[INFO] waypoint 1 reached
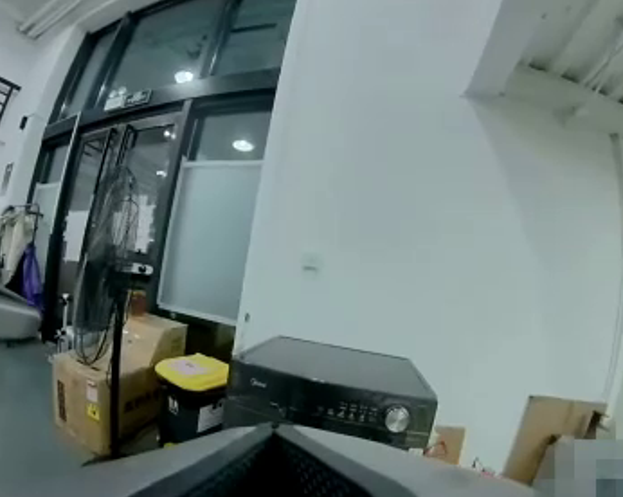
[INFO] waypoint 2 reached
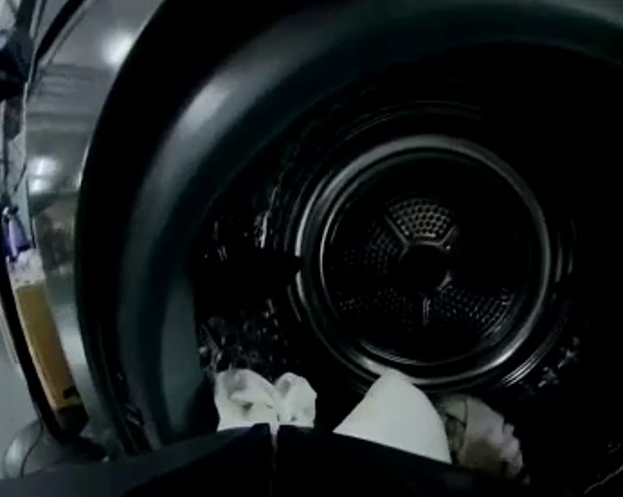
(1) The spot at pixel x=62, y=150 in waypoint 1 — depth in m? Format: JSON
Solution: {"answer_m": 2.78}
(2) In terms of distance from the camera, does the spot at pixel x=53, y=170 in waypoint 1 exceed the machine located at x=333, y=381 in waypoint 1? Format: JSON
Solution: {"answer": true}
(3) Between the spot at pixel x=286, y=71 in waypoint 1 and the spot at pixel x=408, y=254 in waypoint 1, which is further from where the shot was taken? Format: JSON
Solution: {"answer": "spot at pixel x=286, y=71 in waypoint 1"}
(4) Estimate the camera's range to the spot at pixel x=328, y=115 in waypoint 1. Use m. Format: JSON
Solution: {"answer_m": 1.61}
